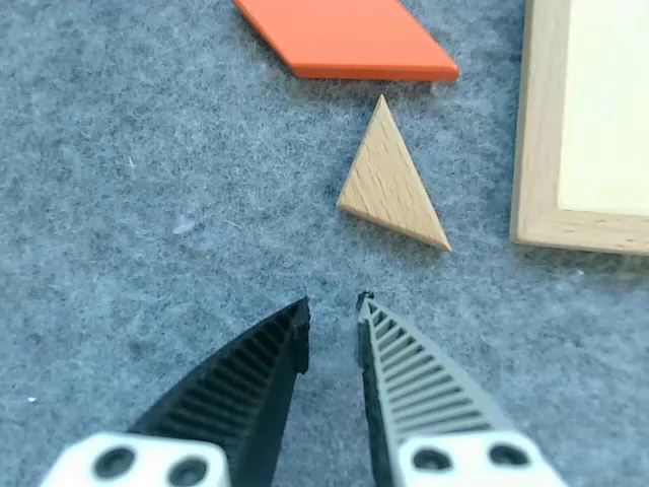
Q: I'd like the distance from the camera to the surface at x=537, y=329.
A: 12.7 cm
Q: How far off is the surface at x=42, y=362 from whoever took this picture?
A: 15.0 cm
Q: How far from the camera would you say the surface at x=96, y=426 is?
A: 14.4 cm
Q: What distance is the surface at x=229, y=116 from the camera at?
A: 14.8 cm
Q: Which has the lower depth value, the surface at x=500, y=402 or the surface at x=212, y=137?
A: the surface at x=500, y=402
Q: What depth would a depth sensor at the camera report for the surface at x=518, y=296?
A: 12.9 cm
